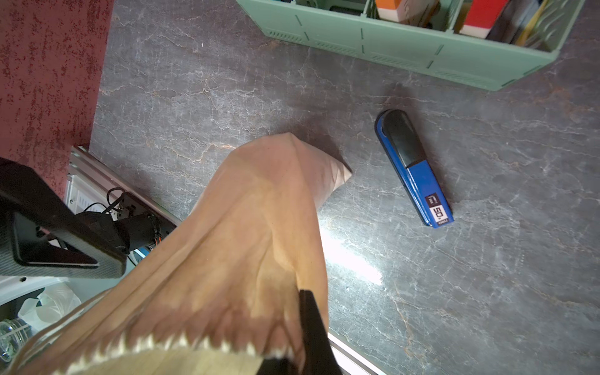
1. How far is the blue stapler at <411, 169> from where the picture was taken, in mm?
247mm, roughly.
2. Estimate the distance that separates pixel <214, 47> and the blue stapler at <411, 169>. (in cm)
Roughly 37.2cm.
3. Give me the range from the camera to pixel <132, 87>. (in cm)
About 44.6cm from the camera.
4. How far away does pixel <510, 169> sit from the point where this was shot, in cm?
Its depth is about 25.6cm.
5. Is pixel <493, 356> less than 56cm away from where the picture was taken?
yes
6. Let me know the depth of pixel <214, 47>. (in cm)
Its depth is about 37.2cm.
